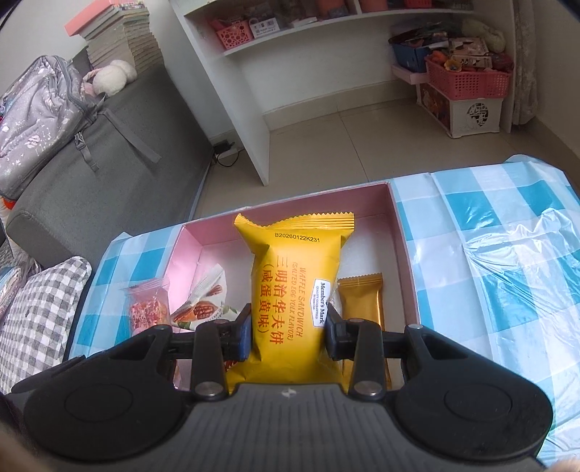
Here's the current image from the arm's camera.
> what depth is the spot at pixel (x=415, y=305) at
0.174 m
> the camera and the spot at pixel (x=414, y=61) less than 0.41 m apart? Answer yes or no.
No
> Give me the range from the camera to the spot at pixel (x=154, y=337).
0.080 m
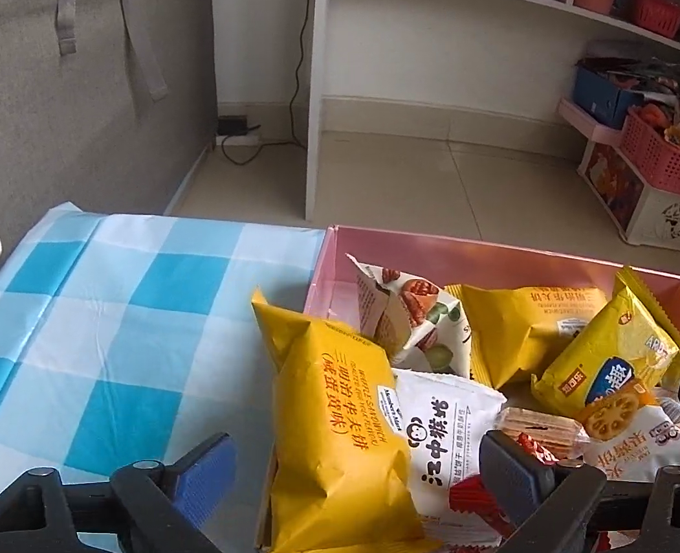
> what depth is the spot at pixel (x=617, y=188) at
1.016 m
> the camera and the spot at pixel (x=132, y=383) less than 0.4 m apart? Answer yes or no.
Yes
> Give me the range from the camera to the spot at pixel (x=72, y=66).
0.446 m
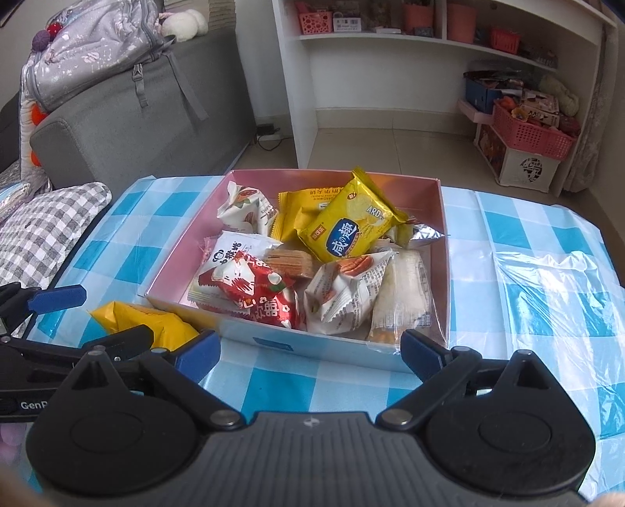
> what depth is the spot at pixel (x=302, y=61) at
0.830 m
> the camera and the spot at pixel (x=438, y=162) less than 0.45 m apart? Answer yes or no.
No
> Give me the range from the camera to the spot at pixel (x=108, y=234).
0.374 m
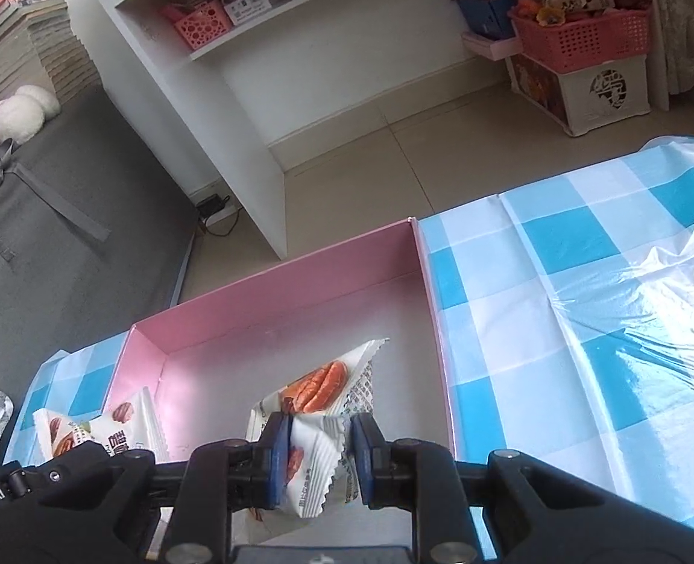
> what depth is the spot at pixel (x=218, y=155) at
0.818 m
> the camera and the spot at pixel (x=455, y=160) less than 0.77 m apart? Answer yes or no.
No
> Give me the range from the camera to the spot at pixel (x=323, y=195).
1.108 m
